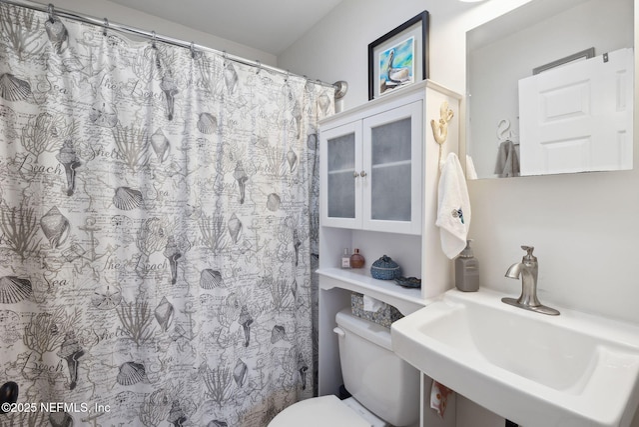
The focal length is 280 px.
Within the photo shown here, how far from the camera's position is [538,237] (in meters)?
0.99

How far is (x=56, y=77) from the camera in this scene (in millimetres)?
1068

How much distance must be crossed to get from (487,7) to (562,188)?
738 millimetres

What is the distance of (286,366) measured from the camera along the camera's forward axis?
1572 millimetres

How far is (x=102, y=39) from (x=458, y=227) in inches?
62.2

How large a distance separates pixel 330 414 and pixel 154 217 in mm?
1157

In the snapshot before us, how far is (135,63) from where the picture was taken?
47.6 inches

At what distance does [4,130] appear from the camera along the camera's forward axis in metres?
1.00

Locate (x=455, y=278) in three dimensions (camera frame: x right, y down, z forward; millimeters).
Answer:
(550, 262, 1142)

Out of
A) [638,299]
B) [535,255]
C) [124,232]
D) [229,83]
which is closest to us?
[638,299]

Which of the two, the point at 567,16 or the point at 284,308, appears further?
the point at 284,308

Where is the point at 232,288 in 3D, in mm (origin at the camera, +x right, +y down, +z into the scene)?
(-438, 375, 1418)

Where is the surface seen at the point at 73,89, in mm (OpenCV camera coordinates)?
(-956, -481, 1100)

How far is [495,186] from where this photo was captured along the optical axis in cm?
110

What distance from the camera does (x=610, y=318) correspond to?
0.85 m

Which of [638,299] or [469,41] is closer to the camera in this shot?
[638,299]

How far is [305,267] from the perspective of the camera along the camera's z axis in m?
1.65

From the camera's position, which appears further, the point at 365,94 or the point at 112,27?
the point at 365,94

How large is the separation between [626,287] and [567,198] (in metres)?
0.30

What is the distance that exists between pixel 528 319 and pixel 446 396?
1.48 ft

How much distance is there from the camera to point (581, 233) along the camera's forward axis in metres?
0.90

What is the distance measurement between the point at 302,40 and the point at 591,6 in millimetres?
1673

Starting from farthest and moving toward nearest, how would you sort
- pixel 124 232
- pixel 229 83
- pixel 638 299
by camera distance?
pixel 229 83 → pixel 124 232 → pixel 638 299
